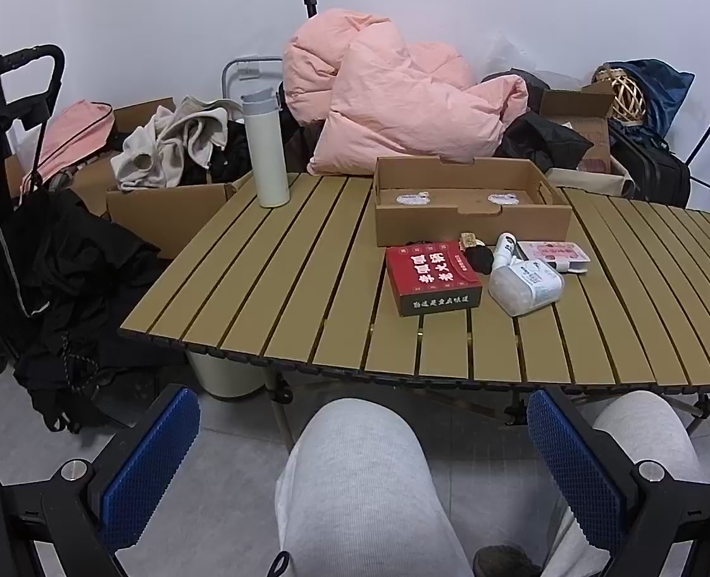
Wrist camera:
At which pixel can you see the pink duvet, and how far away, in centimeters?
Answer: [397, 100], 71.0 cm
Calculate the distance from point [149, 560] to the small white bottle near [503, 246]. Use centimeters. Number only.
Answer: 93.2
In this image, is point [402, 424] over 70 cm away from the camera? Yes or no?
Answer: no
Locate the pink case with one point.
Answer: [557, 255]
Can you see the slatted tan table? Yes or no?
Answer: yes
